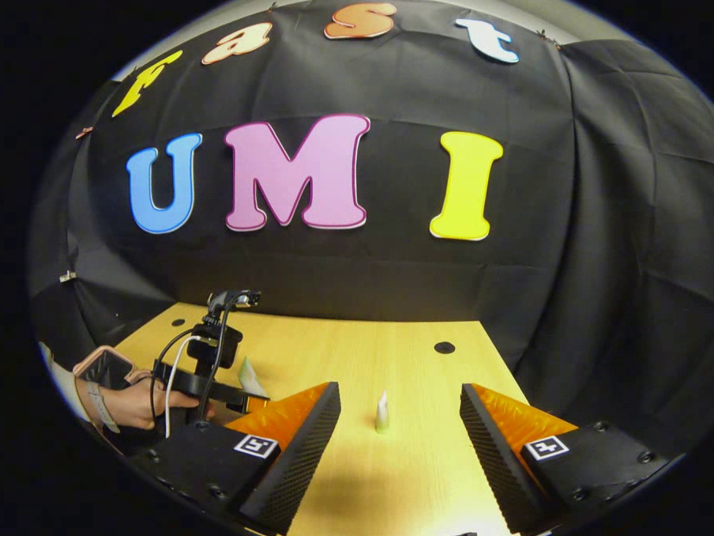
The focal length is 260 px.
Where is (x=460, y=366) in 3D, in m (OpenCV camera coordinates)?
(0.238, 0.267, 0.519)

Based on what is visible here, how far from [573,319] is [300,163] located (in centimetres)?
89.2

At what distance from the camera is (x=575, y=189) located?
19.38 inches

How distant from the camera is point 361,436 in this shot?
1.126 feet

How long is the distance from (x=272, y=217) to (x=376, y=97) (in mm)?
406

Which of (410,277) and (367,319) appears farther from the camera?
(367,319)

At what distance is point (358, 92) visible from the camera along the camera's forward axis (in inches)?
17.67

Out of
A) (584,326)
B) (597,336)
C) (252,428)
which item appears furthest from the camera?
(584,326)

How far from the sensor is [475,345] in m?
0.588

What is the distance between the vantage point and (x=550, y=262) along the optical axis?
23.37 inches

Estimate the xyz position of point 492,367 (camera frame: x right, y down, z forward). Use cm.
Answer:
(31.8, 27.3, 49.7)

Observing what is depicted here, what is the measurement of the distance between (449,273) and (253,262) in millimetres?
530

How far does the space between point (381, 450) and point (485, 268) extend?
56.0 centimetres

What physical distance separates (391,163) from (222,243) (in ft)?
1.612

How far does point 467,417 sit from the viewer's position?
10.8 cm

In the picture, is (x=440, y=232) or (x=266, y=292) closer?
(x=440, y=232)

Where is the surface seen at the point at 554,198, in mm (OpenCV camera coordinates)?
(540, -231, 516)

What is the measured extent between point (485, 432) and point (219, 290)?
0.812 meters

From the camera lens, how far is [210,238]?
609 mm

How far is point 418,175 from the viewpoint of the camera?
1.732 feet

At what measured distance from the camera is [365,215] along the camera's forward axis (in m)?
0.574

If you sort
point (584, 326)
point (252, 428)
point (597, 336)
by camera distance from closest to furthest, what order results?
point (252, 428), point (597, 336), point (584, 326)
